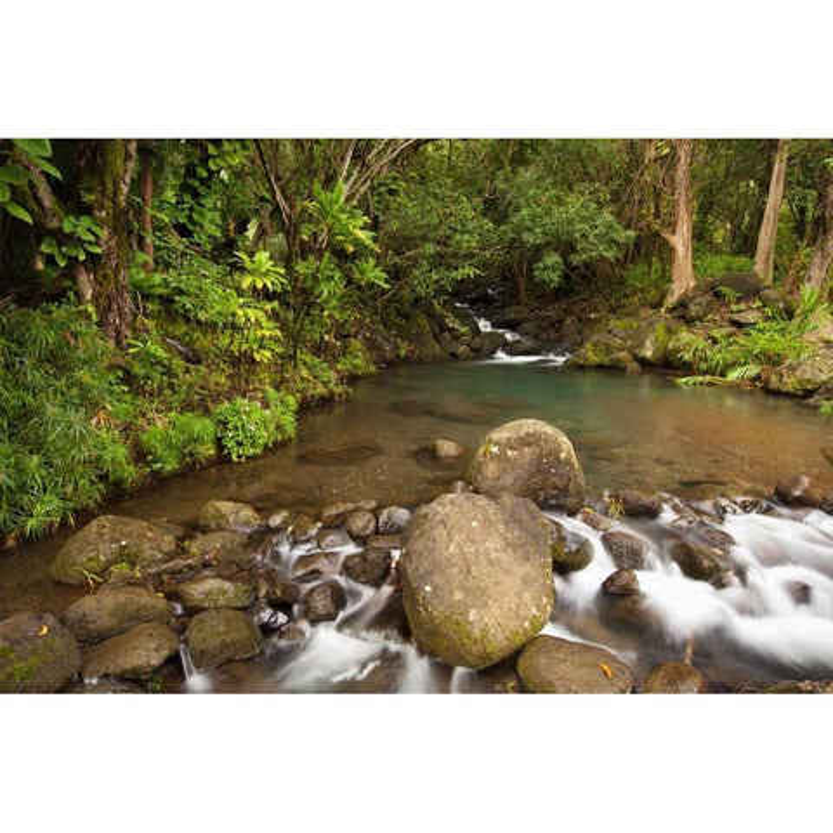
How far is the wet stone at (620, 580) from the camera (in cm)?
369.9
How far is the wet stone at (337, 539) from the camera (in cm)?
423.8
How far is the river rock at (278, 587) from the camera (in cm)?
353.7
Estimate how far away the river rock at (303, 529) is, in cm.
432.8
